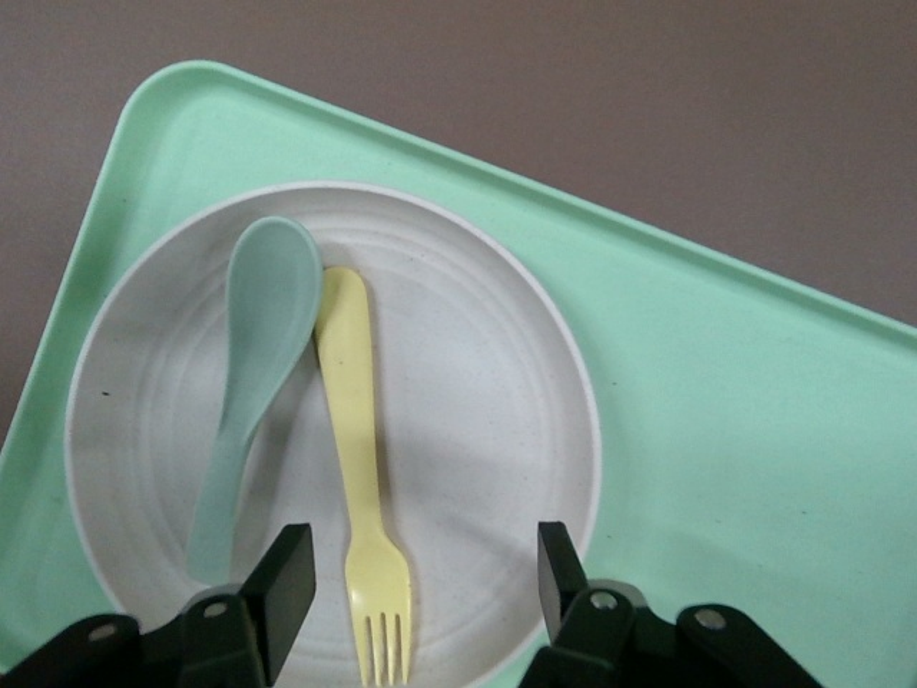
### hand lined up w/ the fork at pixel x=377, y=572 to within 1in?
No

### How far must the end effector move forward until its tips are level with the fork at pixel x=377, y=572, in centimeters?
4.8cm

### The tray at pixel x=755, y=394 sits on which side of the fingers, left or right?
Right

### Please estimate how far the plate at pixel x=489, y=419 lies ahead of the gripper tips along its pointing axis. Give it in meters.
0.056m

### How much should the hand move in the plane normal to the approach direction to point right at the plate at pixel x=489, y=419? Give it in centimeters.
Right: 2.2cm, up: 2.5cm

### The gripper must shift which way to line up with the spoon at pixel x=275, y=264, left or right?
Left

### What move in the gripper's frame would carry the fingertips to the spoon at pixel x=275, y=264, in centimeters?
Left: 5.7cm, up: 8.5cm, forward: 4.9cm

